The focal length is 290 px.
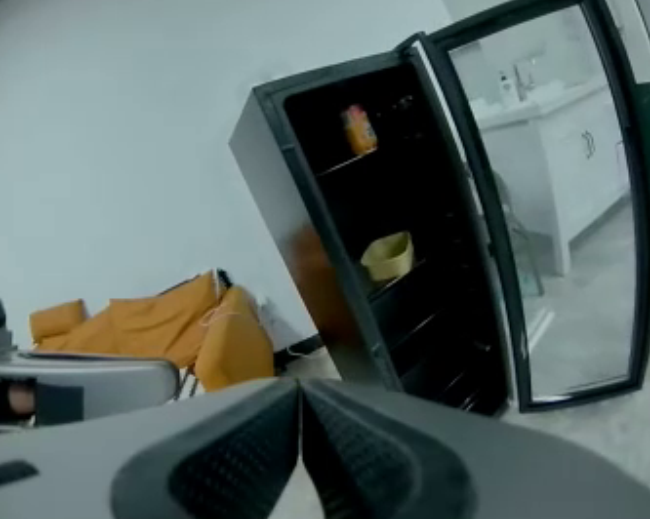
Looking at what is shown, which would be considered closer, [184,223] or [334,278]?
[334,278]

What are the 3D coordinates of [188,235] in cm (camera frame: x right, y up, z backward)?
(-63.0, 10.7, -126.8)

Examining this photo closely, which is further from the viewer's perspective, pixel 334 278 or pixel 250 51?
pixel 250 51

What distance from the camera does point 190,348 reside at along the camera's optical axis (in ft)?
3.703

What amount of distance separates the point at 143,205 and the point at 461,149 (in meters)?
1.280

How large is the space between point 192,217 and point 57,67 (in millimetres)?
1052

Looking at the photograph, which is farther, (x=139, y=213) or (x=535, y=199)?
(x=139, y=213)

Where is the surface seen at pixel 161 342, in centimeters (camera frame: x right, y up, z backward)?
(-67.7, -35.9, -110.7)

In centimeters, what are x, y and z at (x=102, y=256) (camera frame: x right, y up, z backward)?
(-107.0, -0.2, -119.6)

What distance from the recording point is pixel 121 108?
1.053 meters

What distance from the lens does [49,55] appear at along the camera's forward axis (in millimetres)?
886

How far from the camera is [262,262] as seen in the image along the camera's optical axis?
4.517 feet

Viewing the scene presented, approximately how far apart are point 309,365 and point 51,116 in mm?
1801

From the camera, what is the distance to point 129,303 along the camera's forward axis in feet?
3.834

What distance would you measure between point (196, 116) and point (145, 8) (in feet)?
2.062

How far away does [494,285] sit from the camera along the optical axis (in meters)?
0.673

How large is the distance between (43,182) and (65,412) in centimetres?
162.3

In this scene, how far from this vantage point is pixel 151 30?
3.241 ft

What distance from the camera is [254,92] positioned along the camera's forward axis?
0.403 meters

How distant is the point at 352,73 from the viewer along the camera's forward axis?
467mm

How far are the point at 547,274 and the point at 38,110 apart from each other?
207.9 centimetres
